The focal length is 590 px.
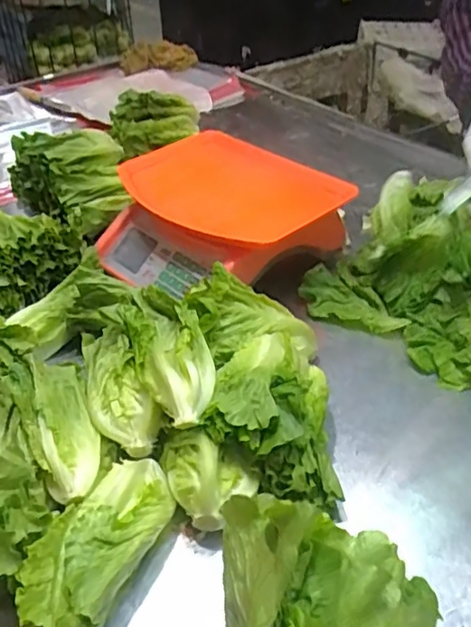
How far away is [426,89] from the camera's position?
2156 mm

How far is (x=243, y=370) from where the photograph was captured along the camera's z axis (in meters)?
0.581

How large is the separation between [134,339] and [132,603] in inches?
10.17

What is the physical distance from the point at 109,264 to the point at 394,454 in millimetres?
466

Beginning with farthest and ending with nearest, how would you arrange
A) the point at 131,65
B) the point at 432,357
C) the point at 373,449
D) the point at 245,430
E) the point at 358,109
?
the point at 358,109 > the point at 131,65 > the point at 432,357 > the point at 373,449 > the point at 245,430

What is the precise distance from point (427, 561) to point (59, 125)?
45.18 inches

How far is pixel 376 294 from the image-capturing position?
80.8 cm

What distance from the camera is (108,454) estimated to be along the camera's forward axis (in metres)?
0.577

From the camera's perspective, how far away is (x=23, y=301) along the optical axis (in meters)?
0.766

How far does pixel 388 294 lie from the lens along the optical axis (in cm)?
79.6

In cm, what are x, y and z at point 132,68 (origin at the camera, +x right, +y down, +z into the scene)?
(-26.3, -62.1, 153.7)

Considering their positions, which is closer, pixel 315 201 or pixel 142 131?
pixel 315 201

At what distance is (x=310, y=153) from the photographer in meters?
1.257

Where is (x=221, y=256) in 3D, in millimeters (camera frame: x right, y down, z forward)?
(-18, -73, 765)

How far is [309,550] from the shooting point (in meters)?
0.242

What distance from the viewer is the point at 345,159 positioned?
3.948ft

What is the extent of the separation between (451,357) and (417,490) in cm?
18.6

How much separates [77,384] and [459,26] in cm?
74.6

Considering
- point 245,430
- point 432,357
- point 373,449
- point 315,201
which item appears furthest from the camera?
point 315,201

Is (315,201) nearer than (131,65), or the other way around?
(315,201)

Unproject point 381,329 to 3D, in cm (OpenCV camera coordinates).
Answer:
(18.5, 2.1, 76.2)

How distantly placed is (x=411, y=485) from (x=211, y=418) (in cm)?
22.1

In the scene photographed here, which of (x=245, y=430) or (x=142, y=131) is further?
(x=142, y=131)
